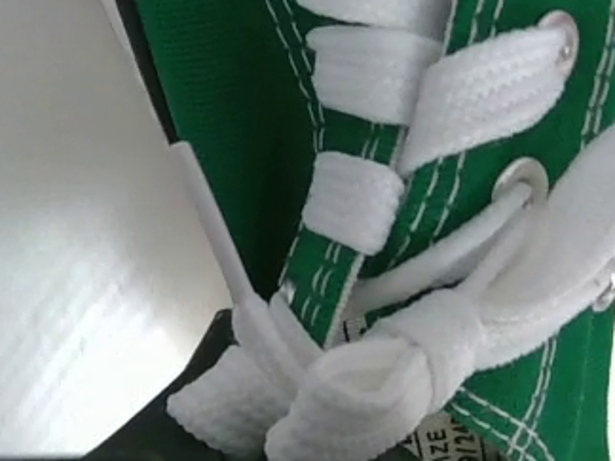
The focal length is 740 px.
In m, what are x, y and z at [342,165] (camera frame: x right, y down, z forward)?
(0.004, -0.008, 0.088)

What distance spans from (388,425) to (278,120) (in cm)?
4.6

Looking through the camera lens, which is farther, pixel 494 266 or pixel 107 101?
pixel 107 101

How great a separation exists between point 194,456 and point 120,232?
0.11 m

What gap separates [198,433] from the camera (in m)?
0.09

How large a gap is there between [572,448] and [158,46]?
0.08 metres

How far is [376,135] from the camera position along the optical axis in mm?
88

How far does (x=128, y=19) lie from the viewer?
0.328 ft

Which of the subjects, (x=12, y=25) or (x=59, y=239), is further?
(x=59, y=239)

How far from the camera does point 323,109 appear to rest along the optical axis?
92 millimetres

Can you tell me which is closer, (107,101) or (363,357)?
(363,357)

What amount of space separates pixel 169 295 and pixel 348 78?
114 millimetres

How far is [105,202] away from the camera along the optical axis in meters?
0.17

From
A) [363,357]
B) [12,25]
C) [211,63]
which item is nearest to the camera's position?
[363,357]

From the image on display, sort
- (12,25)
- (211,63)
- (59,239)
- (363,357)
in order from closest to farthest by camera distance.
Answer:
(363,357), (211,63), (12,25), (59,239)

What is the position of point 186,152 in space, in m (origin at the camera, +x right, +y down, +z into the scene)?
(-0.017, -0.011, 0.103)

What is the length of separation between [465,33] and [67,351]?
13.7cm

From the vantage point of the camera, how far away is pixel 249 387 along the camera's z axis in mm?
93

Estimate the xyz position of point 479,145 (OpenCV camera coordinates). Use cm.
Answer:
(1.9, -1.0, 8.5)

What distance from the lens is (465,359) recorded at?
0.08m

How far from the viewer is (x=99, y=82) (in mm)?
161

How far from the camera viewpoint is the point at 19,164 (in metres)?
0.16
